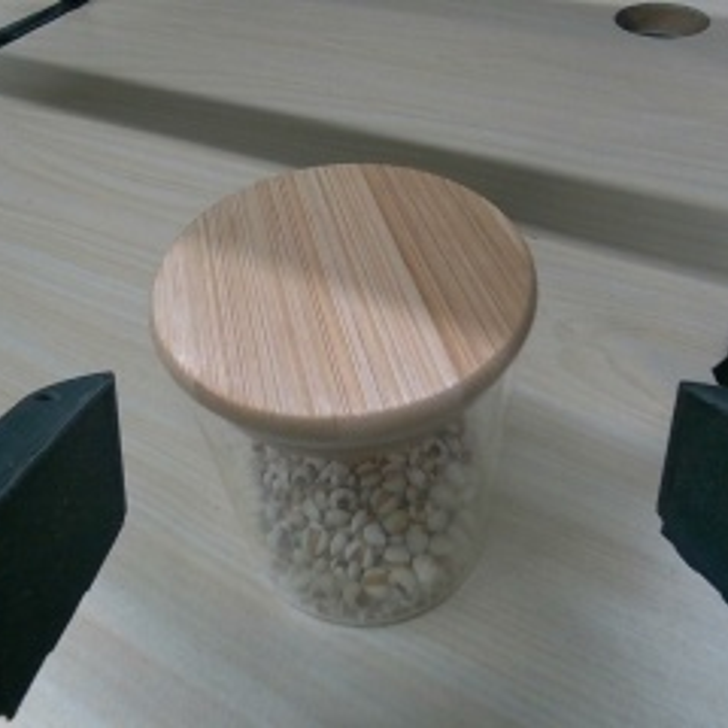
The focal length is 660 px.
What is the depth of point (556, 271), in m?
0.24
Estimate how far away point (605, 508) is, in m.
0.17
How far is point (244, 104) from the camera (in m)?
0.34
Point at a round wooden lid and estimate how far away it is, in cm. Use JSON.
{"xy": [350, 411], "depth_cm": 9.5}
